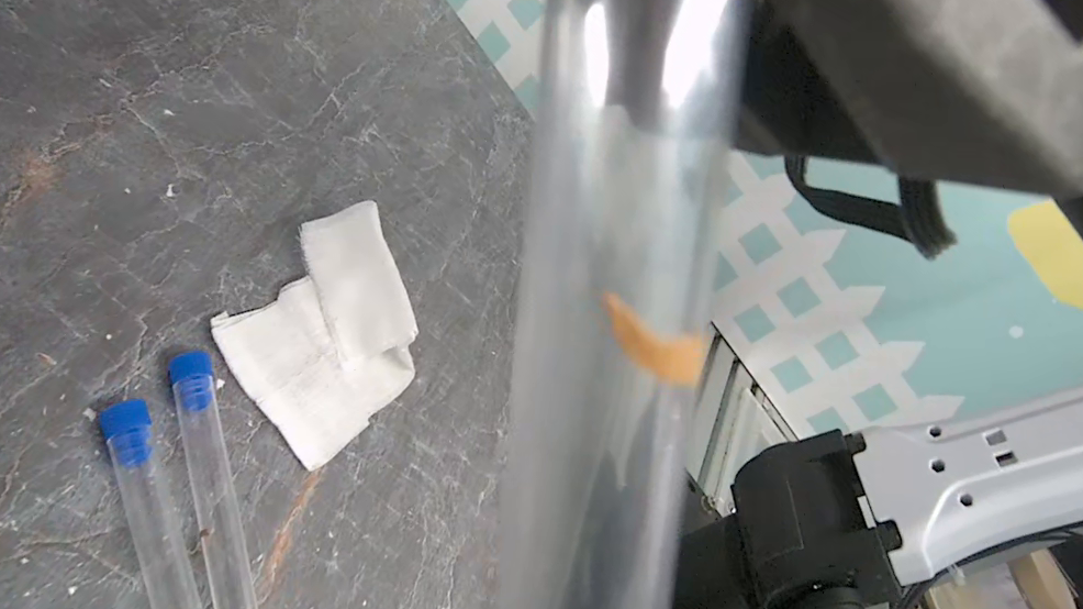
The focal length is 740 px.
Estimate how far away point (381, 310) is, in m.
0.370
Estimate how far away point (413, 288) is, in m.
0.444
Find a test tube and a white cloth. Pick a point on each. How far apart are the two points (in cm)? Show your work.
Test tube: at (223, 546), depth ≈ 28.4 cm
White cloth: at (319, 390), depth ≈ 35.1 cm
Offset in the image plane ≈ 4.8 cm
Depth offset = 35.1 − 28.4 = 6.7 cm
Distance = √(offset in the image plane² + depth offset²) = √(4.8² + 6.7²) = 8.2 cm
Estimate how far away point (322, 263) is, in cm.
37.6
